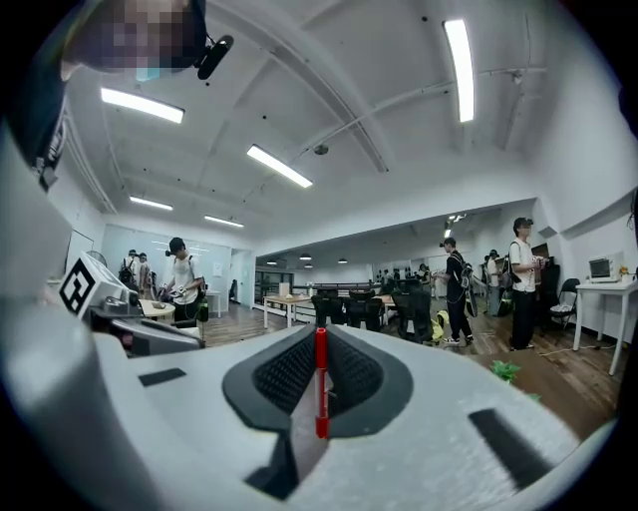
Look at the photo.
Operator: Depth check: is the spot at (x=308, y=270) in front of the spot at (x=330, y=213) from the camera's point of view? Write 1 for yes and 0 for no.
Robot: 0
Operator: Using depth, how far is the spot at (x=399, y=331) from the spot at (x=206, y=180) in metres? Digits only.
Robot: 5.44
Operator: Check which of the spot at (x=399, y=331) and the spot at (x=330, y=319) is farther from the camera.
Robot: spot at (x=330, y=319)
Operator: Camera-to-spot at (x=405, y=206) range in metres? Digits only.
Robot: 2.57
